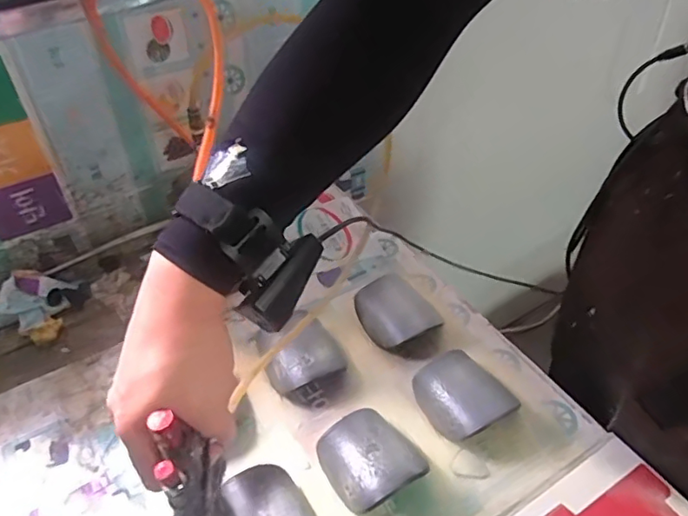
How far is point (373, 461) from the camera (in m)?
0.489
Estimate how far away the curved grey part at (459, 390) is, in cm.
55.6
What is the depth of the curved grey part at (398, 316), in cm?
63.6
